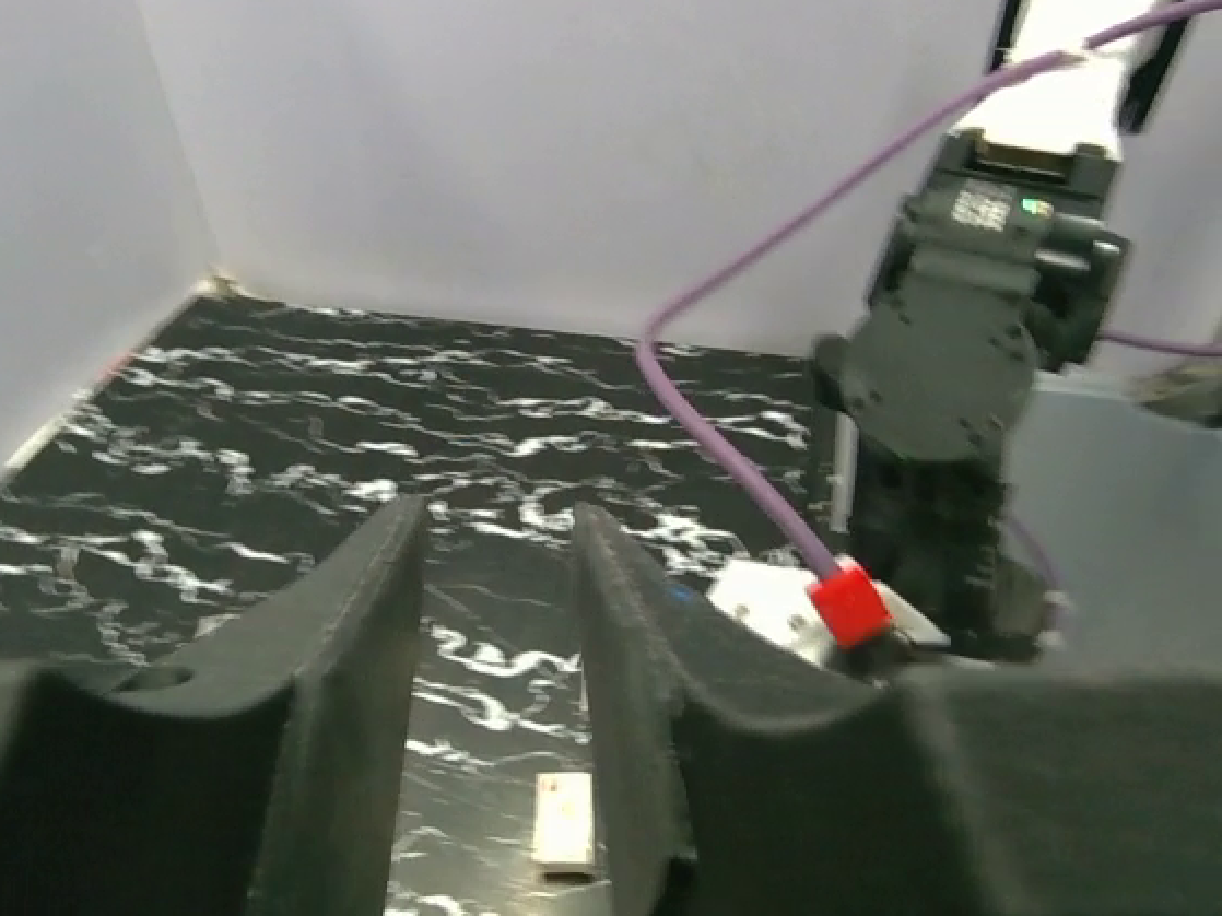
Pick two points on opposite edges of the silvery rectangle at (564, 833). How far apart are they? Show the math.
True span ≈ 5.6 cm
Edge pixels: (564, 772), (564, 875)
Apparent span = 875 − 772 = 103 px
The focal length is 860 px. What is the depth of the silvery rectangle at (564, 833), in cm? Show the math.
Depth = focal length × true span / apparent span = 860 × 5.6 / 103 = 46.8 cm
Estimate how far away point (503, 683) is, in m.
0.586
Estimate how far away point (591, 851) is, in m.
0.488
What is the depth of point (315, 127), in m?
0.888
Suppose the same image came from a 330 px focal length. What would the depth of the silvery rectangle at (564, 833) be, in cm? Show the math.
Depth = focal length × true span / apparent span = 330 × 5.6 / 103 = 17.9 cm
